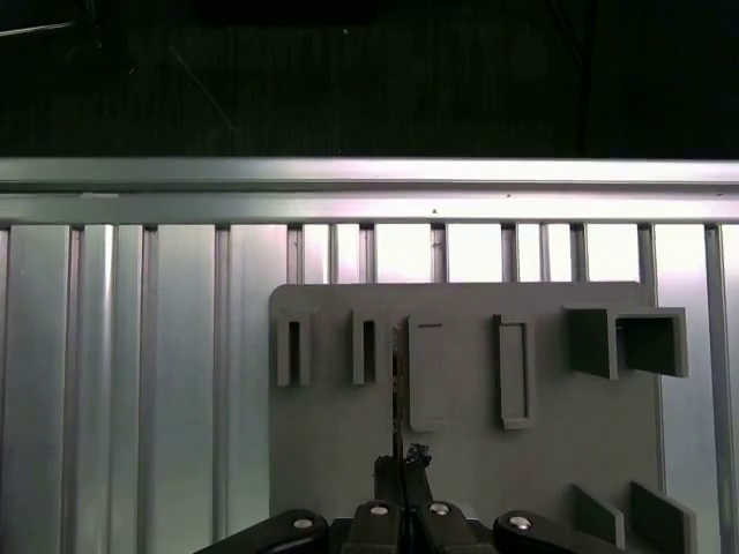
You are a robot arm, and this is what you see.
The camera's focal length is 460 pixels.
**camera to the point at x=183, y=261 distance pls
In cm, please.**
Around 24.6 centimetres.

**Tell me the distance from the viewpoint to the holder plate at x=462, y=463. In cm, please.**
24.0 centimetres from the camera.

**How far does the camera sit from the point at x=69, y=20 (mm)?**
The camera is 1044 millimetres from the point at x=69, y=20.

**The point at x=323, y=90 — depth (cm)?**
I'd say 106.2 centimetres.

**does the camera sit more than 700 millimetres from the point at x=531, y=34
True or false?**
true

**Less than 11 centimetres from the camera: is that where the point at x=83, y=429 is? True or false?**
false

